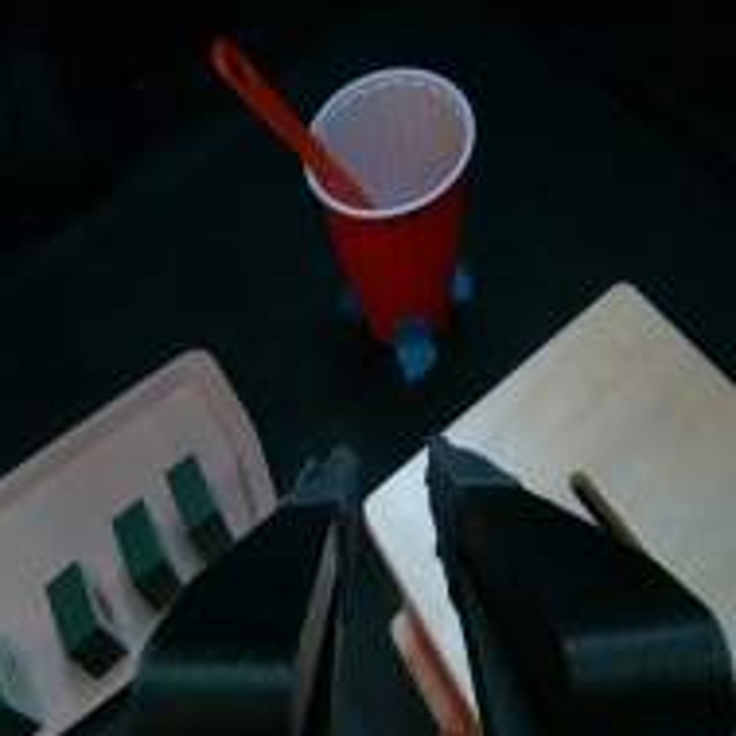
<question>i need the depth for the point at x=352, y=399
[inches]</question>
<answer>17.6 inches.</answer>
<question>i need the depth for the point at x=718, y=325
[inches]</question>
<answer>16.6 inches.</answer>
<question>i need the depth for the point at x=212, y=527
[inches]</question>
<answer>14.8 inches.</answer>
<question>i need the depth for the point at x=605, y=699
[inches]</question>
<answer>2.7 inches.</answer>
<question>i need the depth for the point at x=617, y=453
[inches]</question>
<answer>9.8 inches.</answer>
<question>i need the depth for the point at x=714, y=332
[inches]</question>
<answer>16.5 inches.</answer>
